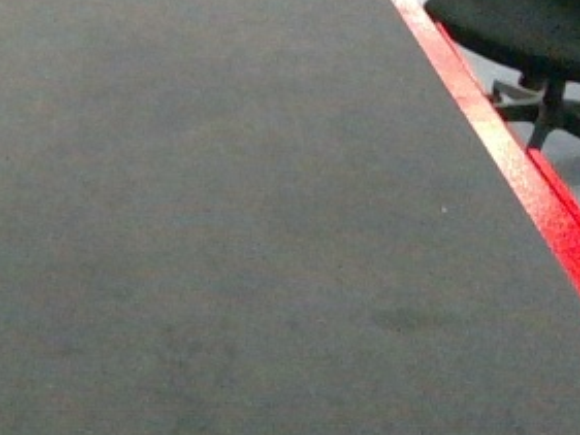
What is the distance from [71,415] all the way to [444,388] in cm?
17.7

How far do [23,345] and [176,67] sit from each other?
1.252ft

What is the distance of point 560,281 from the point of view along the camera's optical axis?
495mm

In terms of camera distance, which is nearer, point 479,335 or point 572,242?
point 479,335

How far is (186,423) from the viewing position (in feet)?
1.230

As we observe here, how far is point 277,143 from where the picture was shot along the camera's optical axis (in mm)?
620

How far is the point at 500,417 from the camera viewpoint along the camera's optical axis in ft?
1.306

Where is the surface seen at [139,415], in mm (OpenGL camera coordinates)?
(-69, -91, -375)

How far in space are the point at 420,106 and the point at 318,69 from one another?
107 millimetres

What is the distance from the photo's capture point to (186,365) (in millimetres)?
406

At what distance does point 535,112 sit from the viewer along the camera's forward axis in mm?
2152

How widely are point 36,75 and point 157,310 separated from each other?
1.134 ft

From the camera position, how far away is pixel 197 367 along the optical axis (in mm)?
405

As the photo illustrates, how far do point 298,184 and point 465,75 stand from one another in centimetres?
26.2

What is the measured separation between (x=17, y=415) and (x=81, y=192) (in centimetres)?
19.7

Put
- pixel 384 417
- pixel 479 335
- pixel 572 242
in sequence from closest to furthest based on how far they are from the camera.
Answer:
1. pixel 384 417
2. pixel 479 335
3. pixel 572 242

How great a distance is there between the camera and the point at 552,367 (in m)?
0.431

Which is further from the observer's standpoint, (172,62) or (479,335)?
(172,62)

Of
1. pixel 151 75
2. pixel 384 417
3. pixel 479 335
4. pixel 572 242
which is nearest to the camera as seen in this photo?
pixel 384 417

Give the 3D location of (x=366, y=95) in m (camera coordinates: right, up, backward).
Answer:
(0.062, 0.103, -0.708)

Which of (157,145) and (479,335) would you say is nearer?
(479,335)

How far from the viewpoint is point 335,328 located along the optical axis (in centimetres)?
44.0

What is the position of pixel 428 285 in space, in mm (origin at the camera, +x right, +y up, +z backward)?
(76, -38, -480)
